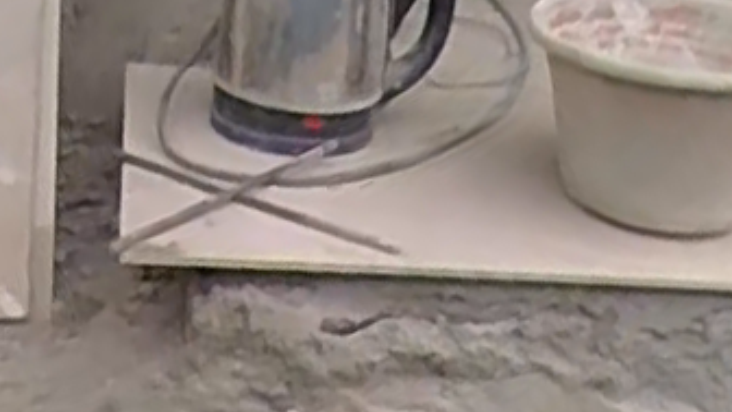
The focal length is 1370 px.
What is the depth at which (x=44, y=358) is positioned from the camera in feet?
3.714

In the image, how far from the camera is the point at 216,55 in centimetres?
134.4

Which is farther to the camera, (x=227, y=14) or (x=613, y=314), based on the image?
(x=227, y=14)

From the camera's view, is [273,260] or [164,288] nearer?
[273,260]

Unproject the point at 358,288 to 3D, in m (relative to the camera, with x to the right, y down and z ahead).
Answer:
(-0.006, 0.064, 1.050)

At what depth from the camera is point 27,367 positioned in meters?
1.116

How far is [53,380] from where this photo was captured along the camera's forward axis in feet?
3.562

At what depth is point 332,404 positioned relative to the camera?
1.066 m

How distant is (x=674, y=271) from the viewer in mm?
1100

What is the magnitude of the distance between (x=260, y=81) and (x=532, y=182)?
0.906 feet

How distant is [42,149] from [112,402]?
261 mm

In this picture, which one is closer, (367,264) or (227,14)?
(367,264)

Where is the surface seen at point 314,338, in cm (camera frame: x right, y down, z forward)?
(-3.9, 10.2, 104.9)

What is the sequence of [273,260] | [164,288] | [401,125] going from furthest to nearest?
[401,125] > [164,288] > [273,260]

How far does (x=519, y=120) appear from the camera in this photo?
4.473 feet

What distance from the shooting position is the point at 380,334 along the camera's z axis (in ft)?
3.483

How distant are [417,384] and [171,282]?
0.247 m

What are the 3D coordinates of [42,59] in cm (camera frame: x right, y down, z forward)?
(-28.5, -12.8, 119.2)

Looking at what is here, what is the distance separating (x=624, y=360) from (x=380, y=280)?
0.223m

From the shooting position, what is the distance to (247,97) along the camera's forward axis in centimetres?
120.6

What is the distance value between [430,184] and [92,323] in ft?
1.070

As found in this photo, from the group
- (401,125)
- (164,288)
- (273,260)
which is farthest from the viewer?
(401,125)

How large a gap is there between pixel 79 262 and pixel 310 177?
267 millimetres
